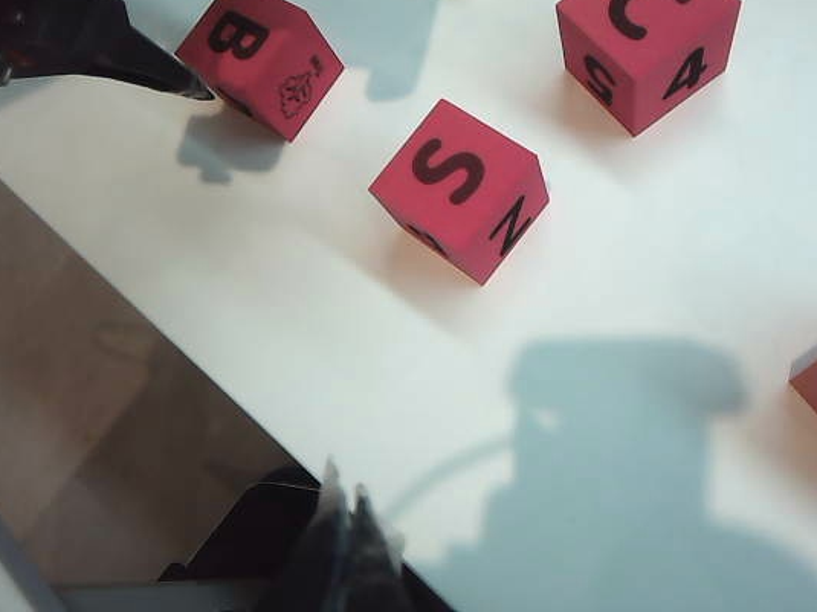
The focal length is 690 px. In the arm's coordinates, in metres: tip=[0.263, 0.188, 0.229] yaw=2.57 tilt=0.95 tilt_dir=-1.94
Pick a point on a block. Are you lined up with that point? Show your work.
Block: at (646, 28)
Spot straight below the gripper: (534, 518)
Error right in the image ~ 0.060 m
Error up in the image ~ 0.181 m
Image right, in the arm's axes = (cos(yaw), sin(yaw)) = (cos(2.57), sin(2.57)) = (-0.841, 0.541)
Image up, in the arm's axes = (-sin(yaw), cos(yaw)) = (-0.541, -0.841)
Move = error right * image right + error up * image up = 0.060 * (-0.841, 0.541) + 0.181 * (-0.541, -0.841) = (-0.148, -0.120) m
Goal = tip + move = (0.263, 0.188) + (-0.148, -0.120) = (0.115, 0.068) m
Distance to move = sqrt((-0.148)**2 + (-0.120)**2) = 0.191 m
Lined up (within 0.02 m)? 0.191 >= 0.02, so no
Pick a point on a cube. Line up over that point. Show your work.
Cube: at (257, 48)
Spot straight below the gripper: (534, 518)
Error right in the image ~ -0.115 m
Error up in the image ~ 0.206 m
Image right, in the arm's axes = (cos(yaw), sin(yaw)) = (cos(2.57), sin(2.57)) = (-0.841, 0.541)
Image up, in the arm's axes = (-sin(yaw), cos(yaw)) = (-0.541, -0.841)
Move = error right * image right + error up * image up = -0.115 * (-0.841, 0.541) + 0.206 * (-0.541, -0.841) = (-0.015, -0.235) m
Goal = tip + move = (0.263, 0.188) + (-0.015, -0.235) = (0.248, -0.047) m
Distance to move = sqrt((-0.015)**2 + (-0.235)**2) = 0.235 m
Lined up to begin with (within 0.02 m)? 0.235 >= 0.02, so no
